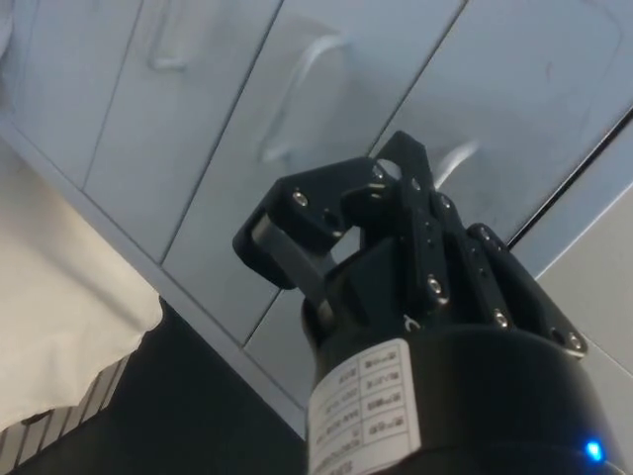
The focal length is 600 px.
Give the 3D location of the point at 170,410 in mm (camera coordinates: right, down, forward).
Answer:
(-268, 294, 1098)

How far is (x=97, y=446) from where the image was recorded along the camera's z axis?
1.042 m

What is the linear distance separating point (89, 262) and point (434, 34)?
51.9cm

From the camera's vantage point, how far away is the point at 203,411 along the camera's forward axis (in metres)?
1.114

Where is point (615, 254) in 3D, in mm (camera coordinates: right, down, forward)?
(503, 11, 1028)

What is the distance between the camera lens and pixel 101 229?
1.337 ft

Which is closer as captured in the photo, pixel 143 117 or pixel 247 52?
pixel 247 52

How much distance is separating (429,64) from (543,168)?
65mm

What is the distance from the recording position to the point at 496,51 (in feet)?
0.798

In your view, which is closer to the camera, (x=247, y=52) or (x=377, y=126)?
(x=377, y=126)

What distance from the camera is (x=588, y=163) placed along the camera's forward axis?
0.764 ft

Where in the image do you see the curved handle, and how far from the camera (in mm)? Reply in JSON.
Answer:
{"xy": [449, 162], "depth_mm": 262}

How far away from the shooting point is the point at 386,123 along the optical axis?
0.908ft

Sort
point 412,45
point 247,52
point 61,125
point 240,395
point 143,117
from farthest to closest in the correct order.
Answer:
point 240,395 > point 61,125 > point 143,117 > point 247,52 > point 412,45

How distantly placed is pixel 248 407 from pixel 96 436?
27.0 cm

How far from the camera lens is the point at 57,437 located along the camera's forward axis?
1004mm

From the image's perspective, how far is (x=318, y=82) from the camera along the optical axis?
0.943ft

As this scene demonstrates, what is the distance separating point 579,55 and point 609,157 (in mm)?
40
